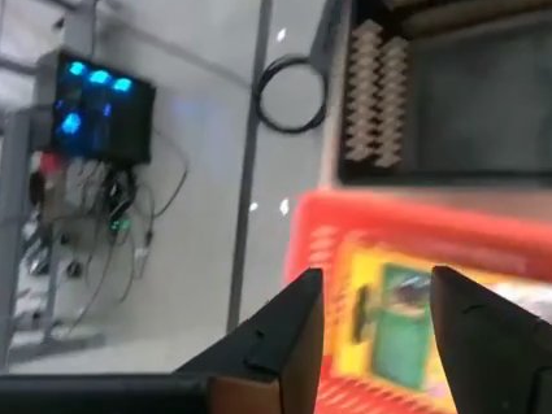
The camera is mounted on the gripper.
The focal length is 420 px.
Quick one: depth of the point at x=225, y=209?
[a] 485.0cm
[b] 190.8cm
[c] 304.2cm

[b]

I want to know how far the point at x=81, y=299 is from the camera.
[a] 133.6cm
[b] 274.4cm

[b]

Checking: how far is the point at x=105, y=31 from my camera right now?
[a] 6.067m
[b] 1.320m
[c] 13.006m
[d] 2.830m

[d]

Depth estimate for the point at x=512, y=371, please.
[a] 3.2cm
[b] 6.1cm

[b]

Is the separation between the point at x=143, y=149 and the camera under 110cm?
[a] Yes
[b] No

[b]

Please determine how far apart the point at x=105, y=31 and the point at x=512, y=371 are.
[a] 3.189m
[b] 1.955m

[a]

